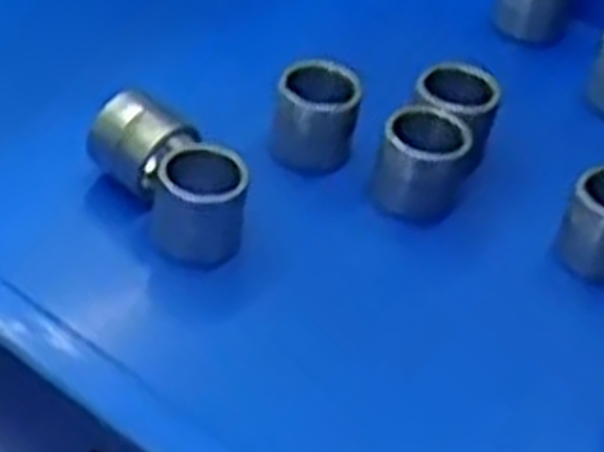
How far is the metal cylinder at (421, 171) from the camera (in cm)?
40.0
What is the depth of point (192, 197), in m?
0.37
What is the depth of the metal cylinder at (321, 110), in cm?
40.9
